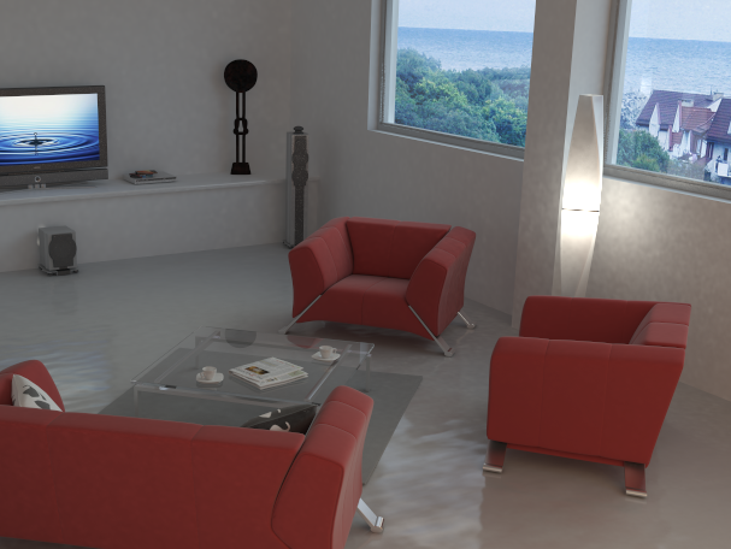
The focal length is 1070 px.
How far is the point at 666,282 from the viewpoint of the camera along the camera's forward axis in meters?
7.10

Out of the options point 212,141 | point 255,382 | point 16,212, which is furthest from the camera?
point 212,141

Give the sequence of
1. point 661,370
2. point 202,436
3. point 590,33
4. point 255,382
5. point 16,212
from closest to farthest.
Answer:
1. point 202,436
2. point 661,370
3. point 255,382
4. point 590,33
5. point 16,212

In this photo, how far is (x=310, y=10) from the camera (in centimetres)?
1056

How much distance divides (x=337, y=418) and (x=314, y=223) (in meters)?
6.62

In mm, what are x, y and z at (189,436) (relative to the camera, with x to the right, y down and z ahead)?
(-676, 624, 4057)

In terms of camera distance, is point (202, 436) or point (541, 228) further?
point (541, 228)

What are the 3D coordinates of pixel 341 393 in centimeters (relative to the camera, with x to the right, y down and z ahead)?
(-11, 52, 470)

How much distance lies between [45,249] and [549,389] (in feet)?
17.4

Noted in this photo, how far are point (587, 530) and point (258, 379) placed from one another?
6.31 ft

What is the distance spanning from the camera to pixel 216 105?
10661 mm

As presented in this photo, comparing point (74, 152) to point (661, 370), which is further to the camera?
point (74, 152)

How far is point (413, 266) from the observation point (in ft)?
26.1

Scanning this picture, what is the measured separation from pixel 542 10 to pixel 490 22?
1.01m

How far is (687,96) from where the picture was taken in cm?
699

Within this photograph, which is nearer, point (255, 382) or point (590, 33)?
point (255, 382)

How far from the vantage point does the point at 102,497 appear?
13.8 feet

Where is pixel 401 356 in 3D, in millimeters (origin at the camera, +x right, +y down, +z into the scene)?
(244, 568, 7369)

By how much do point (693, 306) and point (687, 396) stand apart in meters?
0.57

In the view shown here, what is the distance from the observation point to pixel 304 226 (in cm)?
1043

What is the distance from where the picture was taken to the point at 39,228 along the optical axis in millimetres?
9308

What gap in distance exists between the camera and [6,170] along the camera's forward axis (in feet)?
30.9

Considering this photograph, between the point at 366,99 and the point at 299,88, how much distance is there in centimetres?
127
